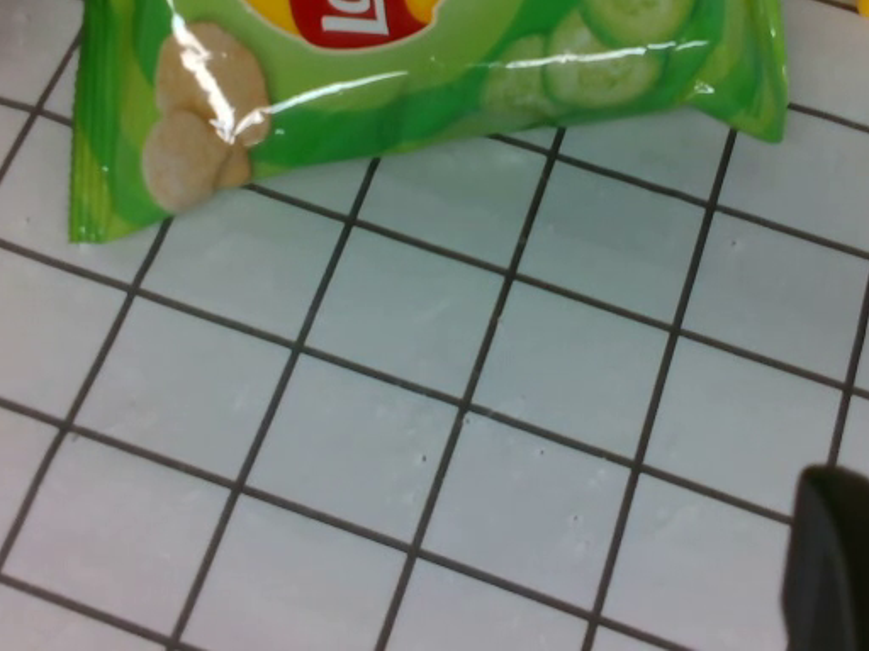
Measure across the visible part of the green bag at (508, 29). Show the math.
Actual size ≈ 19.3 cm
Opposite edges: (83, 39), (780, 24)
Size in pixels = √((780 - 83)² + (39 - 24)²) = 697 px
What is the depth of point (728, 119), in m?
0.286
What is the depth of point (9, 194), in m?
0.291
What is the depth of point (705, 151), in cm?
30.4
